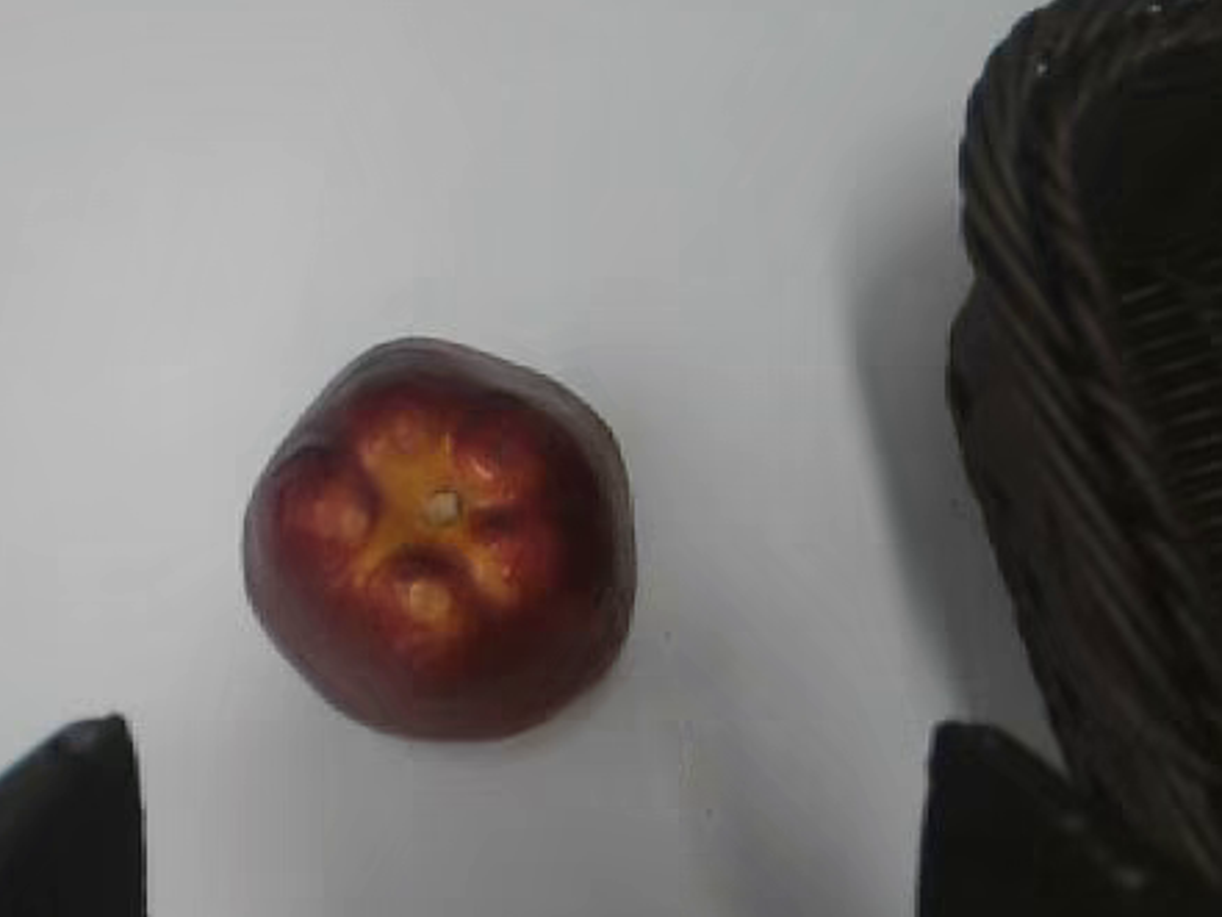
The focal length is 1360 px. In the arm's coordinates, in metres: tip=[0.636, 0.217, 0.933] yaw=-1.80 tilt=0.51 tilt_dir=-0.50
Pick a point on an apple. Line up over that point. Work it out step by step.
Apple: at (439, 541)
Going straight down, the gripper lands at: (418, 715)
Gap right in the image ≈ 0.002 m
Gap up in the image ≈ 0.029 m
Image right, in the arm's axes = (cos(yaw), sin(yaw)) = (cos(-1.80), sin(-1.80)) = (-0.227, -0.974)
Image up, in the arm's axes = (-sin(yaw), cos(yaw)) = (0.974, -0.227)
Move = gap right × image right + gap up × image up = 0.002 × (-0.227, -0.974) + 0.029 × (0.974, -0.227) = (0.028, -0.009) m
Goal = tip + move = (0.636, 0.217) + (0.028, -0.009) = (0.664, 0.208) m
Length of the move = √(0.028² + (-0.009)²) = 0.029 m
Already lined up (within 0.02 m)? 0.029 ≥ 0.02, so no
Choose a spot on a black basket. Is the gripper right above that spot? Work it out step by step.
Black basket: at (1167, 389)
Going straight down, the gripper lands at: (418, 715)
Gap right in the image ≈ 0.179 m
Gap up in the image ≈ 0.070 m
Image right, in the arm's axes = (cos(yaw), sin(yaw)) = (cos(-1.80), sin(-1.80)) = (-0.227, -0.974)
Image up, in the arm's axes = (-sin(yaw), cos(yaw)) = (0.974, -0.227)
Move = gap right × image right + gap up × image up = 0.179 × (-0.227, -0.974) + 0.070 × (0.974, -0.227) = (0.028, -0.190) m
Goal = tip + move = (0.636, 0.217) + (0.028, -0.190) = (0.664, 0.027) m
Length of the move = √(0.028² + (-0.190)²) = 0.192 m
Lined up (within 0.02 m)? 0.192 ≥ 0.02, so no
